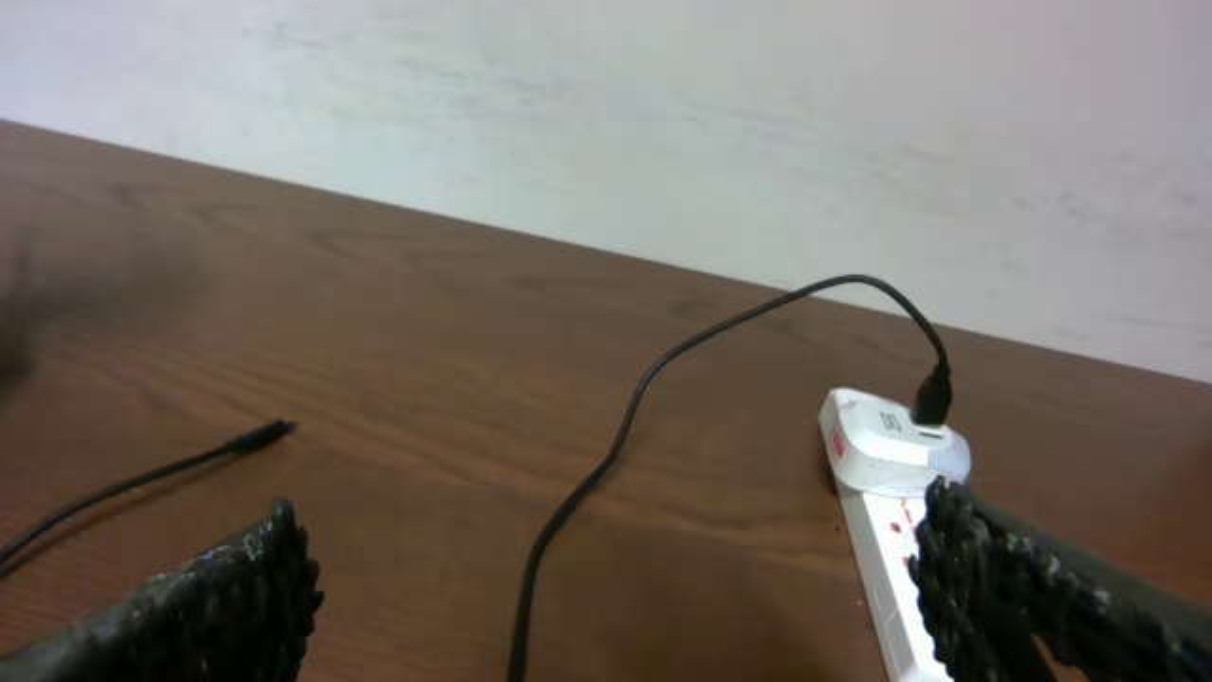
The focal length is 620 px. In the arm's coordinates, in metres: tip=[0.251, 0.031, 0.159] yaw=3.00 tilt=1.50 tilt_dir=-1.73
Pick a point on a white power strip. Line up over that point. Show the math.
White power strip: at (881, 518)
Spot straight below the gripper: below the picture
Gap right in the picture ≈ 0.170 m
Gap up in the picture ≈ 0.171 m
Picture right, in the arm's axes = (cos(yaw), sin(yaw)) = (cos(3.00), sin(3.00)) = (-0.990, 0.141)
Picture up, in the arm's axes = (-sin(yaw), cos(yaw)) = (-0.141, -0.990)
Move = gap right * picture right + gap up * picture up = 0.170 * (-0.990, 0.141) + 0.171 * (-0.141, -0.990) = (-0.192, -0.145) m
Target = tip + move = (0.251, 0.031) + (-0.192, -0.145) = (0.059, -0.114) m
Length of the move = sqrt((-0.192)^2 + (-0.145)^2) = 0.241 m
Already lined up (within 0.02 m)? 0.241 >= 0.02, so no
